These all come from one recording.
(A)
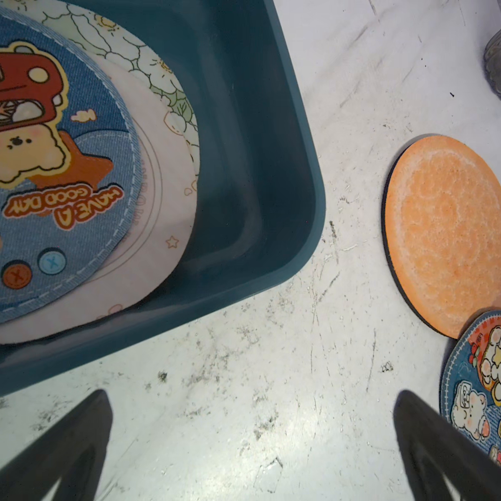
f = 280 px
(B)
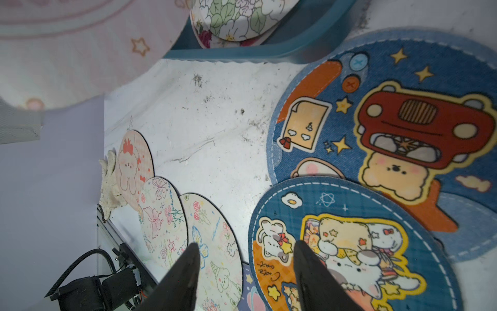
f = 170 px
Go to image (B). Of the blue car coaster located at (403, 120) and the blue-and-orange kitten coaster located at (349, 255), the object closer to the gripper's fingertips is the blue-and-orange kitten coaster.
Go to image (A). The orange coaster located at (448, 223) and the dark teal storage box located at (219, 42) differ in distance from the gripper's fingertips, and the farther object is the orange coaster.
